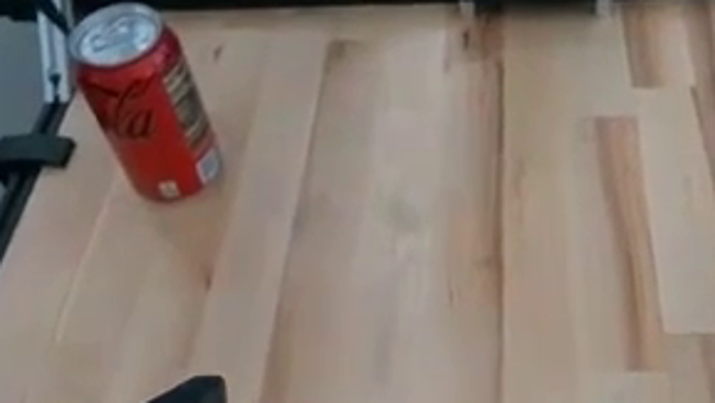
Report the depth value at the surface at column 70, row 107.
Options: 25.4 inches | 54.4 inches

25.4 inches

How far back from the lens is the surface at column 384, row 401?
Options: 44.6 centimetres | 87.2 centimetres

44.6 centimetres

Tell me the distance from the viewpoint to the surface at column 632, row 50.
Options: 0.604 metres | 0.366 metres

0.604 metres

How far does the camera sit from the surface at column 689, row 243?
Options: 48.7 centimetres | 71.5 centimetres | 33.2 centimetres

48.7 centimetres

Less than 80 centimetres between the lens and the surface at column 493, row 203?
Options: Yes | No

Yes

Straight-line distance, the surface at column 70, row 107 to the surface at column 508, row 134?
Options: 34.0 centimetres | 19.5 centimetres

34.0 centimetres

